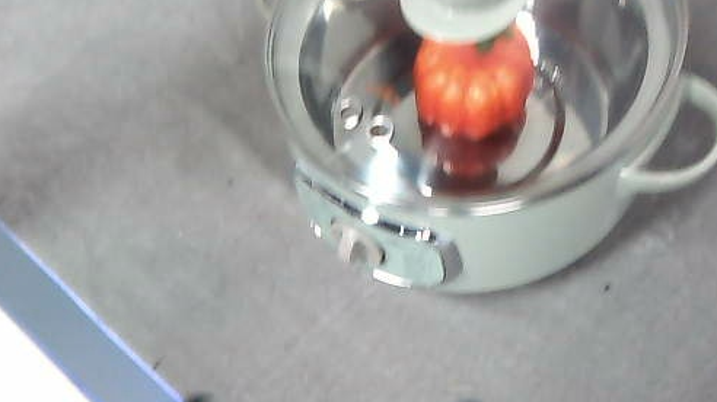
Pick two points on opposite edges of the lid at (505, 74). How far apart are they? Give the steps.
Actual size ≈ 23.2 cm
Opposite edges: (268, 74), (678, 74)
Size in the image = 678 - 268 = 410 px
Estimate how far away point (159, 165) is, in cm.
56.1
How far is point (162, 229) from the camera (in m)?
0.54
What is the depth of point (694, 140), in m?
0.48
